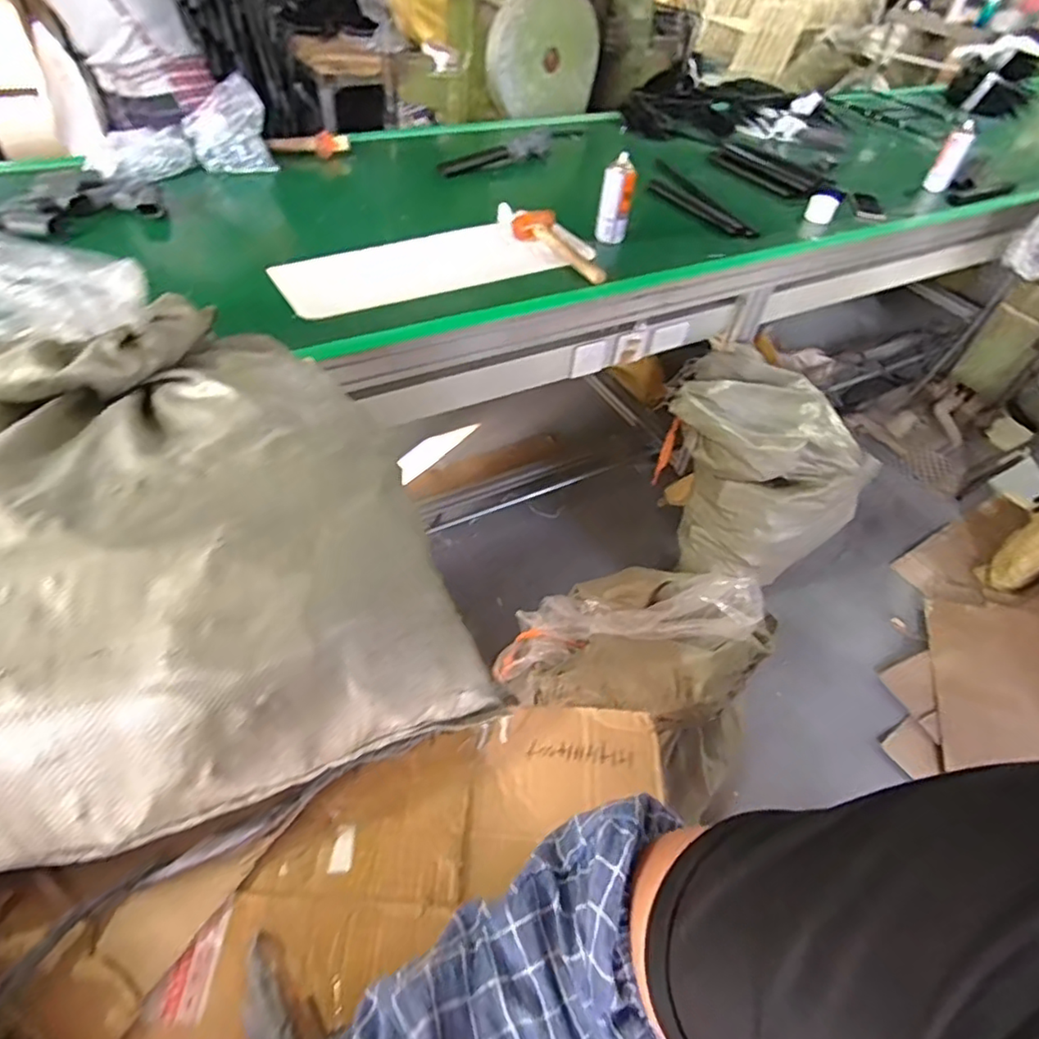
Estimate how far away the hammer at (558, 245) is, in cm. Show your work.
Opposite edges: (511, 219), (606, 277)
Real size across the view ≈ 24.8 cm
Apparent size = √((606 − 511)² + (277 − 219)²) = 111 px
Focal length ≈ 610 px
Distance from the camera = focal length × real size / apparent size = 610 × 24.8 / 111 = 136.3 cm
